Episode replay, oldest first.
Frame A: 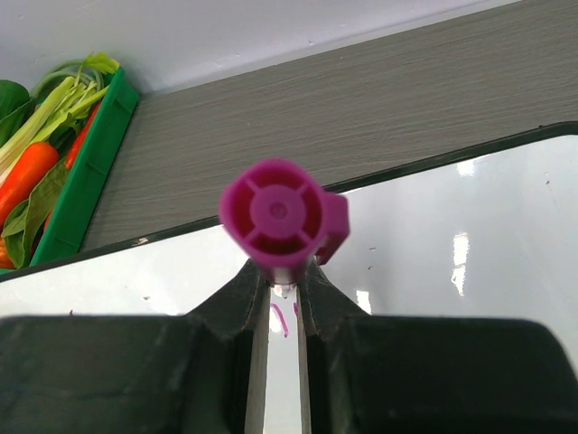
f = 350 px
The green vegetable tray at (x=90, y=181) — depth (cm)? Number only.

53.4

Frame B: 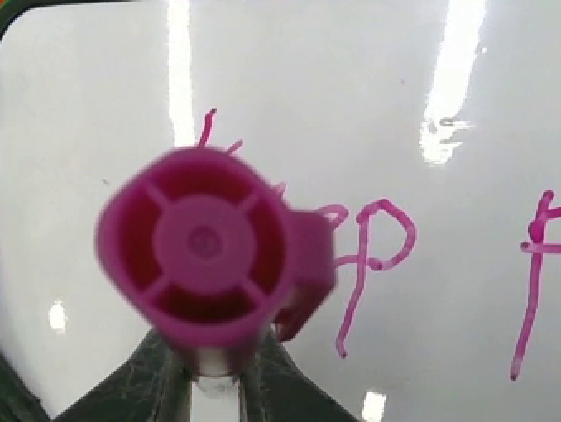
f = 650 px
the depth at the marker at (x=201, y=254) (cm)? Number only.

5.3

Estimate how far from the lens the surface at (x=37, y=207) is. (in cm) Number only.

21.2

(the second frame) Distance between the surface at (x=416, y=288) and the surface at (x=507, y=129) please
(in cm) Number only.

4.7

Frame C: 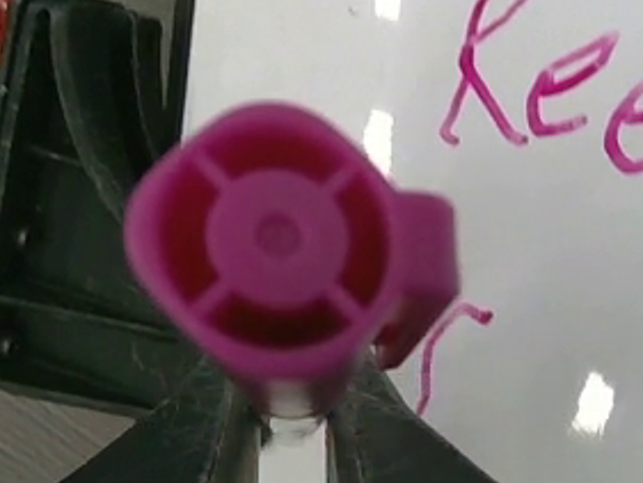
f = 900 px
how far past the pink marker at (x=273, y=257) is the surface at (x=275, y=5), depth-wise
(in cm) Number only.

16.0

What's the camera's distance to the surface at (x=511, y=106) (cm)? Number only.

19.3

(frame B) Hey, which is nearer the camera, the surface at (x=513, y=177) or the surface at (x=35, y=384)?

surface at (x=513, y=177)

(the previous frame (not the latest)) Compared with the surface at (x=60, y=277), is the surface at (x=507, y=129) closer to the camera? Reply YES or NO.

YES

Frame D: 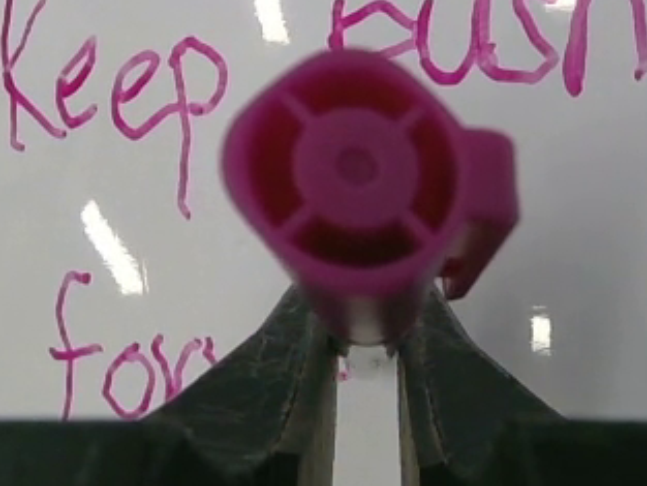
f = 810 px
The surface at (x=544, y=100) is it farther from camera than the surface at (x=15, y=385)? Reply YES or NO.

NO

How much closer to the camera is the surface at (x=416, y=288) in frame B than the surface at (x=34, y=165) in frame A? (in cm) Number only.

33.1

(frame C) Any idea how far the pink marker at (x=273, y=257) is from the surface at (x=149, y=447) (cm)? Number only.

4.5

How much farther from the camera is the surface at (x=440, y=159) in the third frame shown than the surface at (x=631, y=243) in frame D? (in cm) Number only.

3.3

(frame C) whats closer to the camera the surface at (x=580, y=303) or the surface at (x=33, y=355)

surface at (x=580, y=303)

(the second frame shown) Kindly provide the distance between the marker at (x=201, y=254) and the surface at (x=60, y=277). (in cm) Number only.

17.3

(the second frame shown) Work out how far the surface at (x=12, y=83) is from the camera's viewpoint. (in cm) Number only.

21.3

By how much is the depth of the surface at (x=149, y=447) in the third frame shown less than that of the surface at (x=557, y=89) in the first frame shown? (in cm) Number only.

26.3

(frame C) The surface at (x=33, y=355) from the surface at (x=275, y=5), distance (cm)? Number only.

11.1

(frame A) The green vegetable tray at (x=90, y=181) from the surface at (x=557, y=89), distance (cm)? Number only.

60.7

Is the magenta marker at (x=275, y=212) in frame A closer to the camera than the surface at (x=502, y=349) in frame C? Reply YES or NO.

YES

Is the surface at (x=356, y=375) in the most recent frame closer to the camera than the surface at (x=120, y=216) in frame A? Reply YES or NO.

YES

